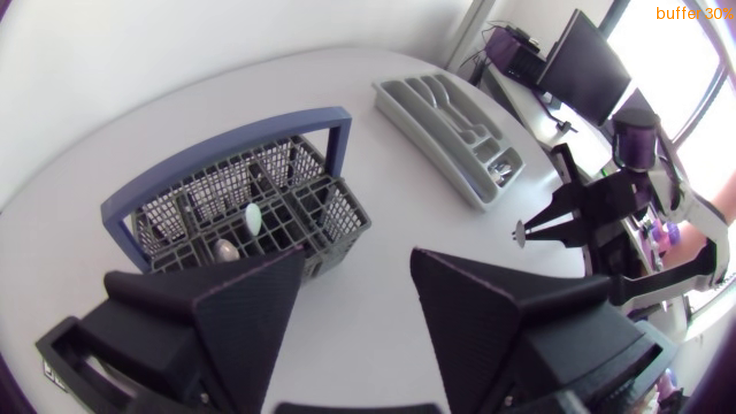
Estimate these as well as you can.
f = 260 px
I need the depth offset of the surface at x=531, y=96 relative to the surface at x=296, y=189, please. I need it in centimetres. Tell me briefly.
Around 82.2cm deeper.
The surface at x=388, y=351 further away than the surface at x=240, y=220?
yes
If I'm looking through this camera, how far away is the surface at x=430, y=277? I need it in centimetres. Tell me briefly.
Approximately 8.3cm.
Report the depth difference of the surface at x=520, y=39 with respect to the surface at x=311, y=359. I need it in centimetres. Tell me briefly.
Approximately 69.0cm.
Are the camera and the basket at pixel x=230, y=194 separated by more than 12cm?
yes
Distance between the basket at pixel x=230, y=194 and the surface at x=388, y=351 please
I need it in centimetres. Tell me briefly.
27.4cm
